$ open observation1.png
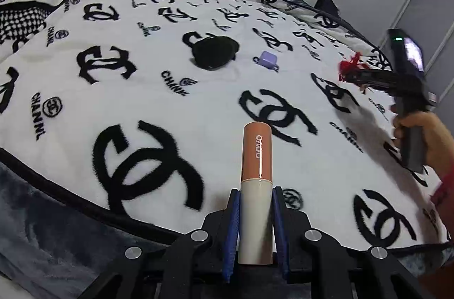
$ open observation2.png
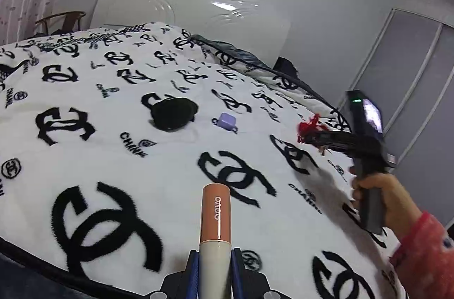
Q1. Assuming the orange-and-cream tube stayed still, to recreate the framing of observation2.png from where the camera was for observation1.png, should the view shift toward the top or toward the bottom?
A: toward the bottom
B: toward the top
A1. B: toward the top

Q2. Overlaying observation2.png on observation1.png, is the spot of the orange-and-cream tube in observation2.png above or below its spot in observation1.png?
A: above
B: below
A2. B: below

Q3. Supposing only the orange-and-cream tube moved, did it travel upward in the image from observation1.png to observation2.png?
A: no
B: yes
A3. A: no

